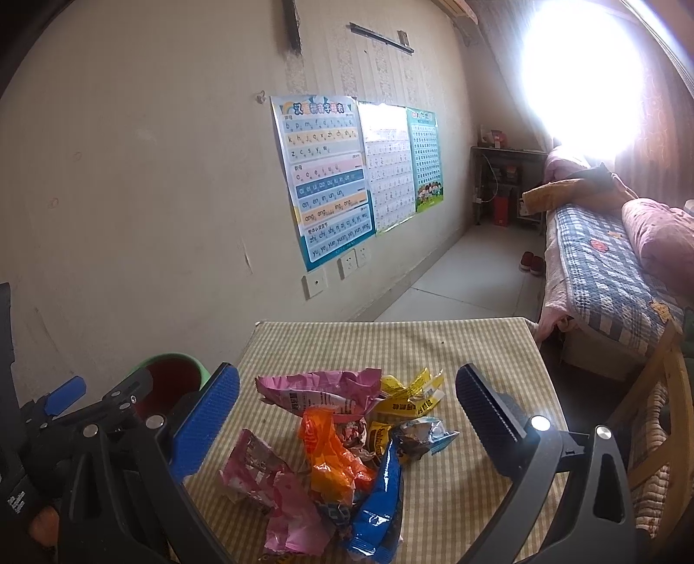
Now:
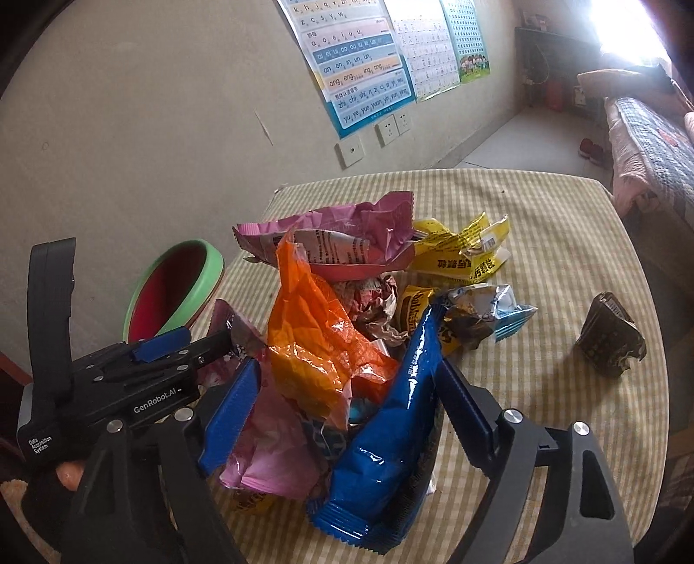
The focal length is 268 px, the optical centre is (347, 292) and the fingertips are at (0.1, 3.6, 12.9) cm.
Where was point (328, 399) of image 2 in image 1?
[342, 490]
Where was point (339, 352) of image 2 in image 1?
[346, 466]
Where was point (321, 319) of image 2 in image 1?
[337, 450]
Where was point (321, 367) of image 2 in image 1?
[338, 474]
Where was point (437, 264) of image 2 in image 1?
[392, 407]
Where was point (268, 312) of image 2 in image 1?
[263, 434]
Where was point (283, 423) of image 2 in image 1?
[304, 510]
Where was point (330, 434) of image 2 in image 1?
[342, 509]
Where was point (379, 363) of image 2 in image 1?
[365, 471]
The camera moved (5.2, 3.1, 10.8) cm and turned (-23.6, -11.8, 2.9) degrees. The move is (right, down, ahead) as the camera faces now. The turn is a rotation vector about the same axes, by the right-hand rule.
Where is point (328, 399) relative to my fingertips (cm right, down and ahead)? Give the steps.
In image 1: (342, 490)
Lens distortion: large, but it mostly cancels out here
Without the rotation = (342, 490) rotated by (23.6, 11.8, -2.9) degrees = (400, 354)
Parallax in x = 400 − 328 = 72 px
Pixels from centre = 400 − 347 = 53 px
Depth = (focal length × move right − pixels from centre × move ahead) / parallax = (268 × 5.2 − 53 × 10.8) / 72 = (1393.6 − 572.4) / 72 = 821.2 / 72 = 11.4 cm
Right of the camera ≈ -0.9 cm
Down from the camera ≈ 4.8 cm
From the fingertips = (right, down, depth) − fingertips = (-0.9, 4.8, 11.4) − (0.1, 3.6, 12.9) = (-1.0, 1.2, -1.5) cm
Would the fingertips close on that exact spot? yes
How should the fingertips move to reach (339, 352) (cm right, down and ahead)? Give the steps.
In image 1: (346, 466)
Lens distortion: large, but it mostly cancels out here
Without the rotation = (346, 466) rotated by (23.6, 11.8, -2.9) degrees = (404, 337)
Parallax in x = 404 − 339 = 65 px
Pixels from centre = 404 − 347 = 57 px
Depth = (focal length × move right − pixels from centre × move ahead) / parallax = (268 × 5.2 − 57 × 10.8) / 65 = (1393.6 − 615.6) / 65 = 778 / 65 = 12.0 cm
Right of the camera = (x − centre x) × depth / focal length = (339 − 347) × 12.0 / 268 = -0.4 cm
Down from the camera = (y − centre y) × depth / focal length = (352 − 292) × 12.0 / 268 = 2.7 cm
From the fingertips = (right, down, depth) − fingertips = (-0.4, 2.7, 12.0) − (0.1, 3.6, 12.9) = (-0.5, -0.9, -0.9) cm
Would the fingertips close on that exact spot? maybe
